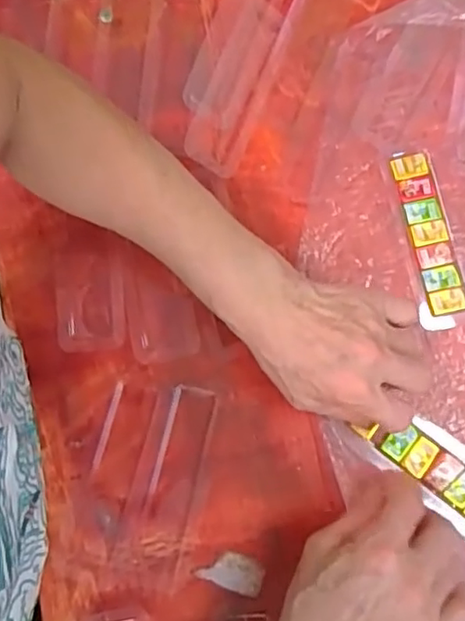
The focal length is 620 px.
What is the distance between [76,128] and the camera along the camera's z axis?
35.2cm

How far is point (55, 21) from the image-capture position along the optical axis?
49.0cm

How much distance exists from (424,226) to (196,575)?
291mm

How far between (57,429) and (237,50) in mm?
308

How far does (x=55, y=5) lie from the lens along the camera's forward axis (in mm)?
485

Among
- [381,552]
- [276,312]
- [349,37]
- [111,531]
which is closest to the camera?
[381,552]

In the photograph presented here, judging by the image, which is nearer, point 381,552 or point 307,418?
point 381,552

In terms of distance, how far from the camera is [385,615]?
1.121 feet

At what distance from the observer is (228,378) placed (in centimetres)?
43.7

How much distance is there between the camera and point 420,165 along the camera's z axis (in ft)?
1.492

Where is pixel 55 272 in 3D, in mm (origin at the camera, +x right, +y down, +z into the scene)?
(-129, -28, 451)

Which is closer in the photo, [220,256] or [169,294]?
[220,256]

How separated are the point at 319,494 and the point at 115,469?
0.141 meters

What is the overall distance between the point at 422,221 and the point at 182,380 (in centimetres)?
20.9

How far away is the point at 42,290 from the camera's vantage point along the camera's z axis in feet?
1.472

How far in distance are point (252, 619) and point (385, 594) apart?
0.119 metres

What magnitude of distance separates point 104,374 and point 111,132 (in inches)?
6.66

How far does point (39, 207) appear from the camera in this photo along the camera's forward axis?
0.459m

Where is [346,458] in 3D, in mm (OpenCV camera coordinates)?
(77, 99, 421)

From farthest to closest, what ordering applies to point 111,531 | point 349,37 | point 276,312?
point 349,37
point 111,531
point 276,312

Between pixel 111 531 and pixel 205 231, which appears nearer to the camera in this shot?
pixel 205 231

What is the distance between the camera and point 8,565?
34.8 cm

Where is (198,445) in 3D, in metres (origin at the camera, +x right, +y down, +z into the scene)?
(-0.023, 0.093, 0.434)
